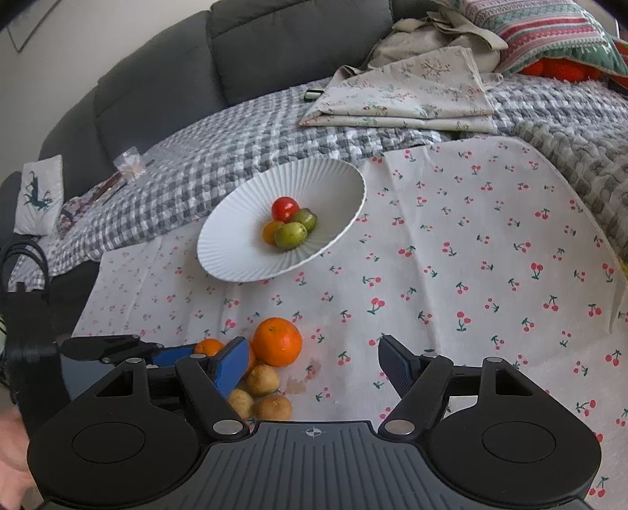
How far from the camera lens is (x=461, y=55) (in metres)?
0.363

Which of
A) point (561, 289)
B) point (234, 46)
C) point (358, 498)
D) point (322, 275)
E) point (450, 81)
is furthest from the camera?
point (234, 46)

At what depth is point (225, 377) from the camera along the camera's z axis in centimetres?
9.9

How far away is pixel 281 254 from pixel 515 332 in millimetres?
244

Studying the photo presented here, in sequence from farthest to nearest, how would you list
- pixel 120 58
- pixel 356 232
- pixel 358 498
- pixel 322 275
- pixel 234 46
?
pixel 120 58, pixel 234 46, pixel 356 232, pixel 322 275, pixel 358 498

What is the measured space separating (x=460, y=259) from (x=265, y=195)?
0.270 metres

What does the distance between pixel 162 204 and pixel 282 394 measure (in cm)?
41.4

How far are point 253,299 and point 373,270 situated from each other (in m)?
0.129

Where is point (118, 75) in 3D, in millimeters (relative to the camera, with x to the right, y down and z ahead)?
(-772, -771, 763)

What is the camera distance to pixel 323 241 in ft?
0.950

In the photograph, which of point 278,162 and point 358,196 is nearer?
point 358,196

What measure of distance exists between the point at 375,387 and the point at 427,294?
93mm

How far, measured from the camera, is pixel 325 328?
255 mm

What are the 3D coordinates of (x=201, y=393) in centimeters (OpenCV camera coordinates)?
(-3.0, 3.3, 7.0)

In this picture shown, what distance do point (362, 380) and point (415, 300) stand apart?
83mm

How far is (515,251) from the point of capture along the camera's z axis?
226mm

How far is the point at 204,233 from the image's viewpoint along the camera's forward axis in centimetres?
35.6

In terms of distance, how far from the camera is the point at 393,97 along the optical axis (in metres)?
0.414

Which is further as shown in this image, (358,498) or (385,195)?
(385,195)

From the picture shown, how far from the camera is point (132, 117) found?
82.3cm

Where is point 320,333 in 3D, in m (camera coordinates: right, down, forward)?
(0.005, 0.055, 0.254)

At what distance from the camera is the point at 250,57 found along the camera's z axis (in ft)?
2.291

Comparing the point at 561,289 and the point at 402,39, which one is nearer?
the point at 561,289
